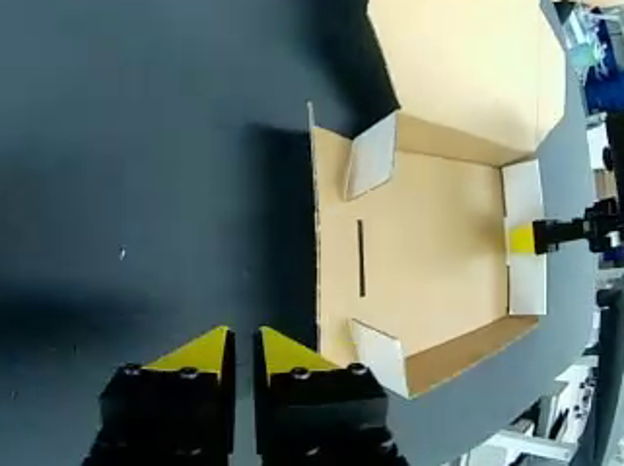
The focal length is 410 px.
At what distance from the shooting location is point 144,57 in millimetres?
162

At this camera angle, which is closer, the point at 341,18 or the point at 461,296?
the point at 341,18

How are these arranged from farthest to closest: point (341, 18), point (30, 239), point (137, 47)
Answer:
point (341, 18) > point (137, 47) > point (30, 239)

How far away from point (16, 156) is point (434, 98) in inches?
8.55

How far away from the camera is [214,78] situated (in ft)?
0.601

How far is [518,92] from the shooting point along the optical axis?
0.282 m

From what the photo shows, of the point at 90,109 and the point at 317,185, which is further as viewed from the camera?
the point at 317,185

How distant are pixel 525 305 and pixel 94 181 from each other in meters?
0.346

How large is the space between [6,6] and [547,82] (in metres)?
0.392

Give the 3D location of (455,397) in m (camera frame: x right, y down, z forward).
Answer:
(0.118, 0.132, 0.296)

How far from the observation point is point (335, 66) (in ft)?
0.762

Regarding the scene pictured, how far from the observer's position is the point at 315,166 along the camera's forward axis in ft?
0.671

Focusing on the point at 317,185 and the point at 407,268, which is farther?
the point at 407,268

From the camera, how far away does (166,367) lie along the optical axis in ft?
0.283

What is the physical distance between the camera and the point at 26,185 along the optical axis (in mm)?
130

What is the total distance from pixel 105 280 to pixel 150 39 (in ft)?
0.365

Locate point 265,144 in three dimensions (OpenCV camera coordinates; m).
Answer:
(-0.023, -0.044, 0.199)

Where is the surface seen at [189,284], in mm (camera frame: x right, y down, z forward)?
(-52, 23, 172)

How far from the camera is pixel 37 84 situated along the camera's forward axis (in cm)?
13.2

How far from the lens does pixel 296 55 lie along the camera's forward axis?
215 millimetres

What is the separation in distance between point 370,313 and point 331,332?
0.031 metres

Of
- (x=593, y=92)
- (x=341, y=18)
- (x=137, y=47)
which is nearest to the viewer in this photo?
(x=137, y=47)

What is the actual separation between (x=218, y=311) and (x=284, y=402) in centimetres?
11.3
